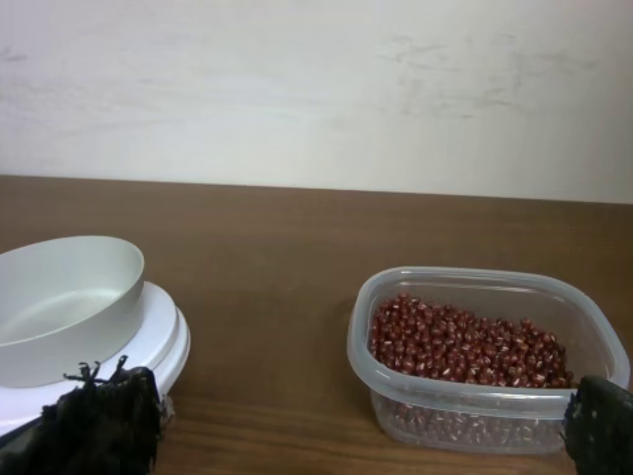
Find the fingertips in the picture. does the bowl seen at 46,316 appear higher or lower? higher
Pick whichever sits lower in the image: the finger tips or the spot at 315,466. the spot at 315,466
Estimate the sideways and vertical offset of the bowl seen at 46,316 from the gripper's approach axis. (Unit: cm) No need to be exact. left by 24 and down by 11
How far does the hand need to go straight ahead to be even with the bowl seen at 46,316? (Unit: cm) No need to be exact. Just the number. 19
